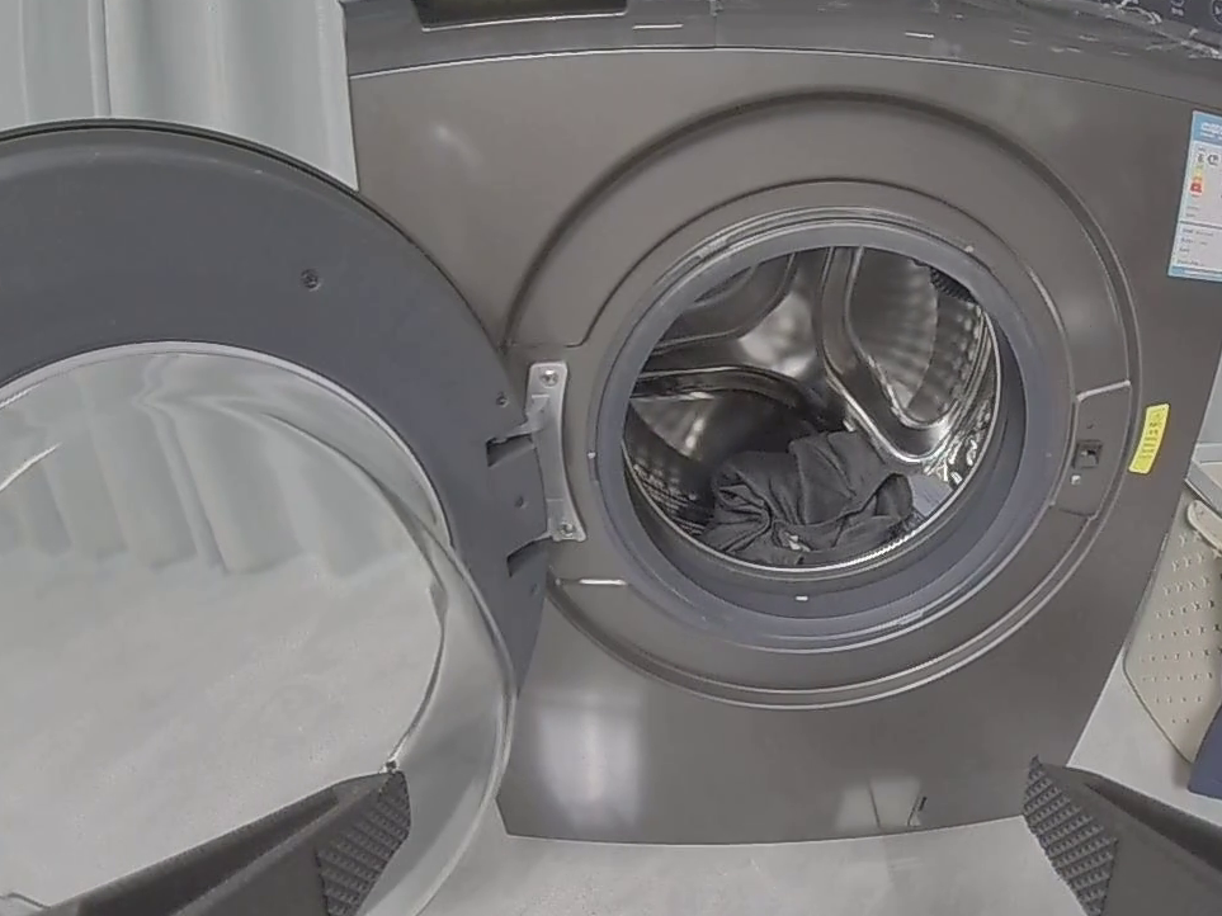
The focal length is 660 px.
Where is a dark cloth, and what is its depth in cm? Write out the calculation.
Location: (810, 500)
Opposite edges: (710, 518), (907, 480)
Size in pixels = √((907 - 710)² + (518 - 480)²) = 201 px
Actual size ≈ 21.1 cm
Distance from the camera = focal length × actual size / size in pixels = 660 × 21.1 / 201 = 69.3 cm
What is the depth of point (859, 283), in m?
0.671
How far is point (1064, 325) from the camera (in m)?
0.403
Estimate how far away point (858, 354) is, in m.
0.703
